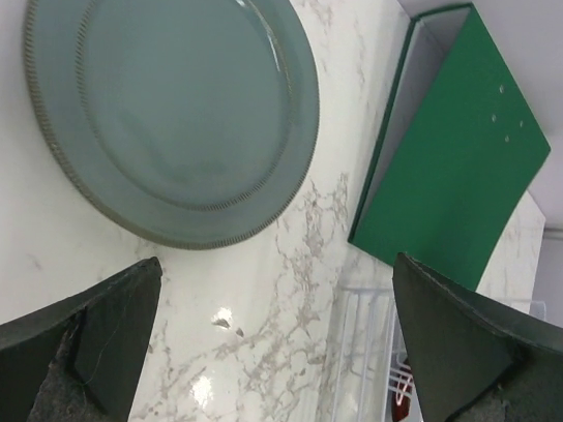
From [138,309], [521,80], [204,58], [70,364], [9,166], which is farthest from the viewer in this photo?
[521,80]

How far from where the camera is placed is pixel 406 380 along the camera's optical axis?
0.462 metres

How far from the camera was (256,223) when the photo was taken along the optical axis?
31.1 centimetres

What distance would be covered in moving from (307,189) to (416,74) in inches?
8.87

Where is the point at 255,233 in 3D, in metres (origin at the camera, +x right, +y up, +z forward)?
(-0.020, -0.017, 0.309)

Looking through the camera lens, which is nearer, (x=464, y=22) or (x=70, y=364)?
(x=70, y=364)

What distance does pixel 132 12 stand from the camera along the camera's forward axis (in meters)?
0.254

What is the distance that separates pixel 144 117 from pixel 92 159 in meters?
0.052

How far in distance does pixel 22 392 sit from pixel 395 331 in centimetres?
46.7

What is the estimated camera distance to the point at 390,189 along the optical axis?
16.70 inches

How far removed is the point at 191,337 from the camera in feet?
0.983

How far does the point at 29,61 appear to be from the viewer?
204 mm

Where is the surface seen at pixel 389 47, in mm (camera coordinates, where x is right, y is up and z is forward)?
(121, 184, 456)

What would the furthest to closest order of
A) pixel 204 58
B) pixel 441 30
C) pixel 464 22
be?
pixel 441 30 > pixel 464 22 > pixel 204 58

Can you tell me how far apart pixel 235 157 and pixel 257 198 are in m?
0.036

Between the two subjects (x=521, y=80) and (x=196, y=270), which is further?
(x=521, y=80)

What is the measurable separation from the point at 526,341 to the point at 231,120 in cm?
27.3

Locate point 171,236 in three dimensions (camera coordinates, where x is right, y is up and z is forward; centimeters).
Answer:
(-7.1, -1.6, 26.2)

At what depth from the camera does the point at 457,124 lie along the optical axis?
1.517 feet

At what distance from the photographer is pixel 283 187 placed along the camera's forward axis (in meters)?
0.330

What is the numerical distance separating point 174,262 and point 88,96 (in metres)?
0.121

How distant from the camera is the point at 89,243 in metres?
0.248
